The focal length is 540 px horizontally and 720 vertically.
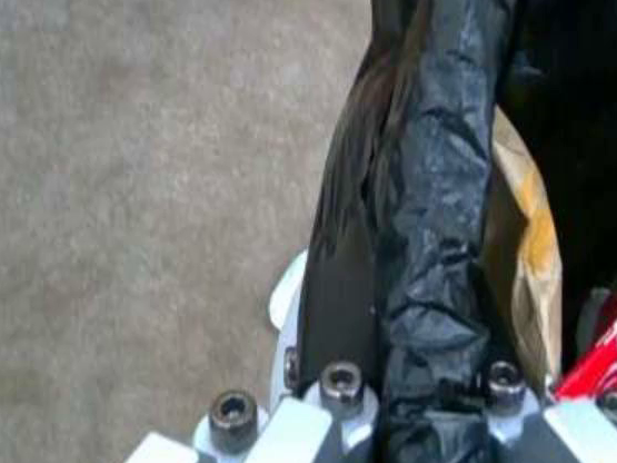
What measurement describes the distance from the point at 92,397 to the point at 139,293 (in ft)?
0.331

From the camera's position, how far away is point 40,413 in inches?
21.03

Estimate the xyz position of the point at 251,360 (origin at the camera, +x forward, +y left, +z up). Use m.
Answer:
(0.629, 0.064, -0.112)

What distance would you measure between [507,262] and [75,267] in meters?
0.529

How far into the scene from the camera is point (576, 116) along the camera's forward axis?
219 millimetres

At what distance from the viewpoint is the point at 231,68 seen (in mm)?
798

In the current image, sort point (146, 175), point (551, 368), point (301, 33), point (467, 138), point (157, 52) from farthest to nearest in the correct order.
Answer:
point (301, 33) > point (157, 52) > point (146, 175) > point (551, 368) > point (467, 138)

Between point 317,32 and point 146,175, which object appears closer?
point 146,175

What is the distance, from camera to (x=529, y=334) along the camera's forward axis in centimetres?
18.1

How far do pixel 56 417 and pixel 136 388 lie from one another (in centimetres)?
7.7

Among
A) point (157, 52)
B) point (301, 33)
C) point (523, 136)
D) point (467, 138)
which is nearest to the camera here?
point (467, 138)

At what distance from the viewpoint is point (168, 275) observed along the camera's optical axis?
2.089 feet

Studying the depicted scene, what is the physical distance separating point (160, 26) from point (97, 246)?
28.2 centimetres

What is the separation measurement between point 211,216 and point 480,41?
0.598m

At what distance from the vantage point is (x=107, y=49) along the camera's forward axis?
2.402 feet

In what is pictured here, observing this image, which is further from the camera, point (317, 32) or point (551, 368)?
point (317, 32)

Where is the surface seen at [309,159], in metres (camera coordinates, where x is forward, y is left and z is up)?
(0.782, -0.004, 0.077)

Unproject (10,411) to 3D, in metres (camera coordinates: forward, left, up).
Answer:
(0.526, 0.285, -0.130)

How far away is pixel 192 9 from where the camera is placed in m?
0.818

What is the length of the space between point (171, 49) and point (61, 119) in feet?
0.571

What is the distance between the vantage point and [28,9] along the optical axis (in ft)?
2.336

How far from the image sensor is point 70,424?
53.8cm

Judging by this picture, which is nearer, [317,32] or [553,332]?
[553,332]
